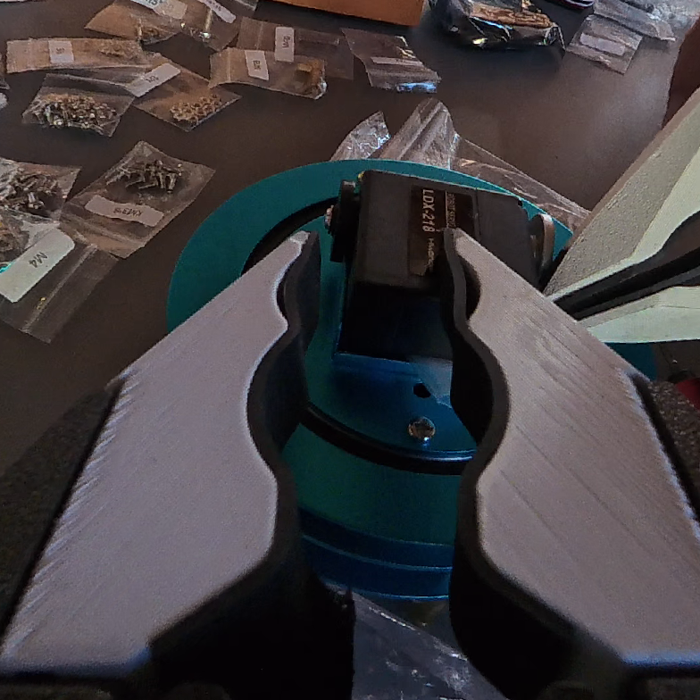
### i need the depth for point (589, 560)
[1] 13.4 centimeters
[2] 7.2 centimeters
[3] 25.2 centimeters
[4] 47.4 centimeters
2

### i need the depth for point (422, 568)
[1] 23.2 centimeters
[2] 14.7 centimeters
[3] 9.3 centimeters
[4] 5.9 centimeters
2

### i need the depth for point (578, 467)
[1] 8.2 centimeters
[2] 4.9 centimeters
1

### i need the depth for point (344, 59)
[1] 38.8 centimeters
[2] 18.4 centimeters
1

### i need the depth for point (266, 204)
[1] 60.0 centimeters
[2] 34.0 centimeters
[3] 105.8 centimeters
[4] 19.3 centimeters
4

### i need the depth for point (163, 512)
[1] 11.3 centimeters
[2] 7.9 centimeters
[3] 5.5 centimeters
2

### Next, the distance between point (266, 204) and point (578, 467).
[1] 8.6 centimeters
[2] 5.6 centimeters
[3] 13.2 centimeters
3

